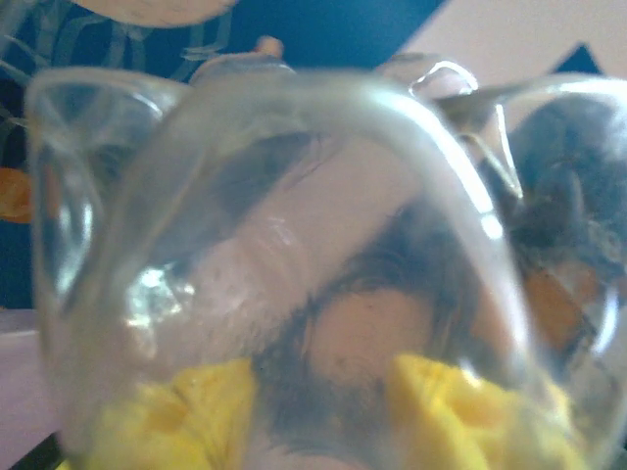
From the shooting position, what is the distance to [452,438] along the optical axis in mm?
58

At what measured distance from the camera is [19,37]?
312 mm

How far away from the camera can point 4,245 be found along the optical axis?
15.47 inches

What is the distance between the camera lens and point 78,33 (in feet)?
1.049

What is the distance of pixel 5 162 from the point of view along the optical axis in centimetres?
35.5
